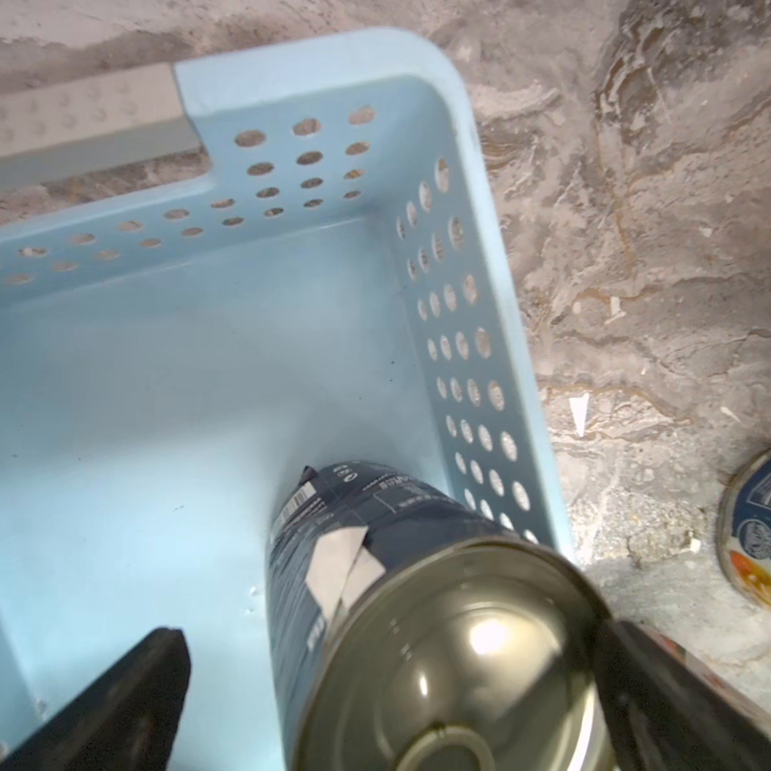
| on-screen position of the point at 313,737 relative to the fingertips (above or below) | Below. |
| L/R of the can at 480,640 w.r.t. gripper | Right. |
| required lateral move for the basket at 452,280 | Right. |
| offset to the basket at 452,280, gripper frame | Right 19 mm, then up 58 mm, then forward 70 mm. |
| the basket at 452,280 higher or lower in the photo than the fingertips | Higher. |
